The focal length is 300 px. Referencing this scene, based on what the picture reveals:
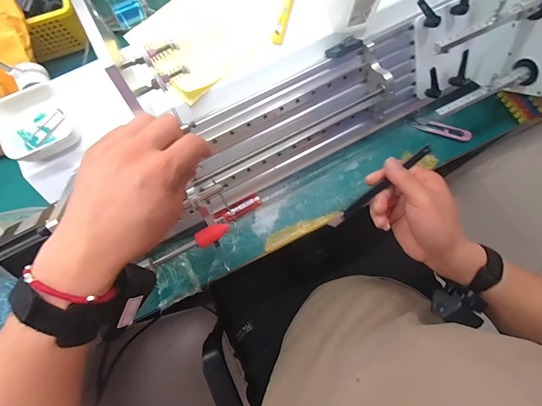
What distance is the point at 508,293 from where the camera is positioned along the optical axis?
349 millimetres

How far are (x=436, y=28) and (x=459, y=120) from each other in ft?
0.533

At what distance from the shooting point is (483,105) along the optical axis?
51.9cm

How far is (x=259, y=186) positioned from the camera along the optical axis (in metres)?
0.499

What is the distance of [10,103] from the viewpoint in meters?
0.360

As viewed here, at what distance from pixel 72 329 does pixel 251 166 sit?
0.282 meters

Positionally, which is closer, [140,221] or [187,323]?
[140,221]

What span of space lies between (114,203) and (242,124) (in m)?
0.211

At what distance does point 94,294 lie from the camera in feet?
0.767

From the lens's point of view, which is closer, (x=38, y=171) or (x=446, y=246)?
(x=446, y=246)

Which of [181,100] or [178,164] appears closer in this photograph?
[178,164]

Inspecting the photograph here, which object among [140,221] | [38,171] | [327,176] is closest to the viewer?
[140,221]

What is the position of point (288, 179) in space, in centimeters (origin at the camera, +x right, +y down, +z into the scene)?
(3.0, -3.8, 50.2)

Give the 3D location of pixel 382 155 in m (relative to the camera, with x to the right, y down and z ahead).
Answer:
(0.186, -0.079, 0.507)

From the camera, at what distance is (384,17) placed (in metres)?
0.454

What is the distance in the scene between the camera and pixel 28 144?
0.366 meters

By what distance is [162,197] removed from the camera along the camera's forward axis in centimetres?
25.1

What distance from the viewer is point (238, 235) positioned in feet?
1.587

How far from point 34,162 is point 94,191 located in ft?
0.663

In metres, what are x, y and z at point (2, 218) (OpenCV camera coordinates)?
(-0.341, 0.020, 0.386)

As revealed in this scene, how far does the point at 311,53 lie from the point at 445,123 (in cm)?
26.4

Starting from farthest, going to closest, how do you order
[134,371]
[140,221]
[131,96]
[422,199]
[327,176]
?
[134,371] > [327,176] > [422,199] > [131,96] > [140,221]

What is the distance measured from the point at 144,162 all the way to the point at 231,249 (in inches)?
10.21
